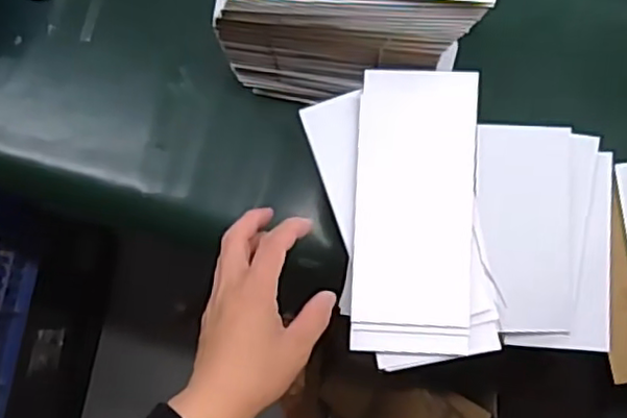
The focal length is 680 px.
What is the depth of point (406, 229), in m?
0.458
